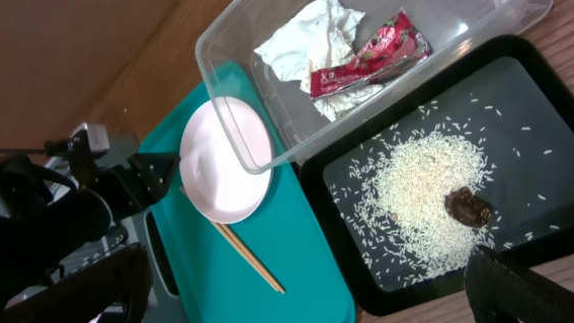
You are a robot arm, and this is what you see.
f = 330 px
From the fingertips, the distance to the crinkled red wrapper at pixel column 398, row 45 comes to 307 millimeters.
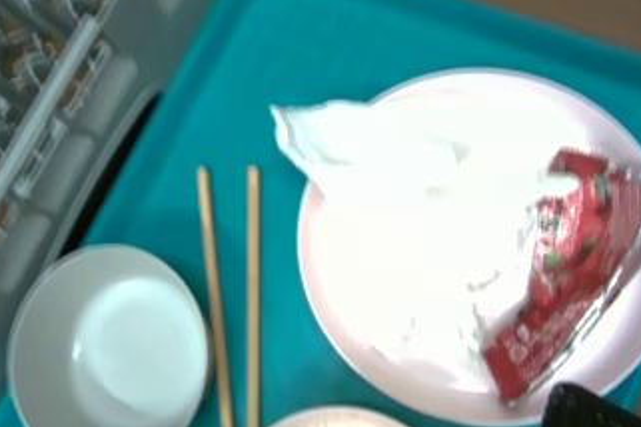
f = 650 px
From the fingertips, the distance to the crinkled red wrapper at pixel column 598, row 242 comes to 279 millimeters.
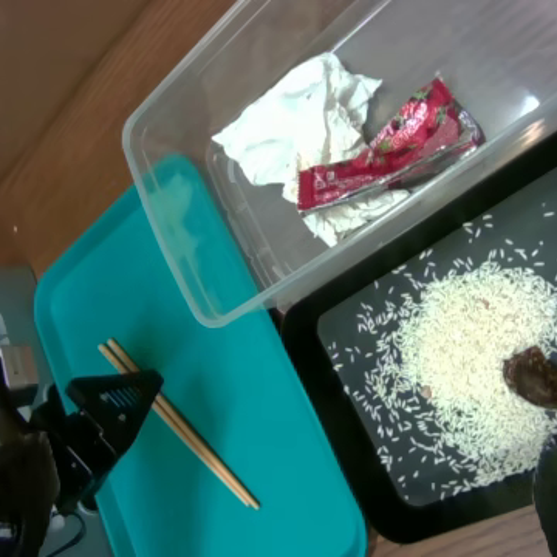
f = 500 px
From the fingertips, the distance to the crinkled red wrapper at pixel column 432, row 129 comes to 307 millimeters.
